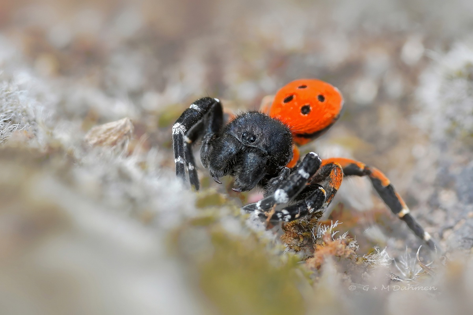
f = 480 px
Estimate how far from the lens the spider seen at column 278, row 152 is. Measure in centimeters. 2.5 centimeters
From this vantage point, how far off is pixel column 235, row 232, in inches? 0.9 inches
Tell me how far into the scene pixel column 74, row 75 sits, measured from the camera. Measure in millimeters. 35 millimeters
